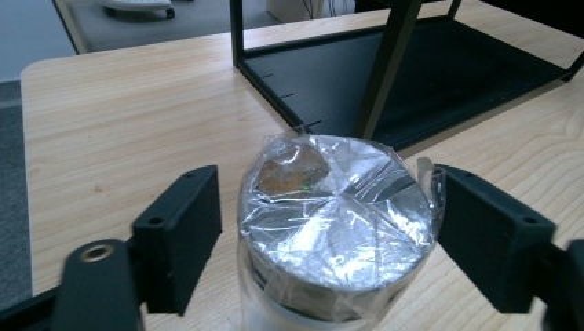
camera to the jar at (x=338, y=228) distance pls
Close to 0.075 meters.
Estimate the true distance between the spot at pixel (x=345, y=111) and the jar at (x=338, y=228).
0.265 meters
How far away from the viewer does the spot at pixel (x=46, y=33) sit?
1.215 meters or so.
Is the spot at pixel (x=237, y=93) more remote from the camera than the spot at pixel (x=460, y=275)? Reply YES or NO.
YES
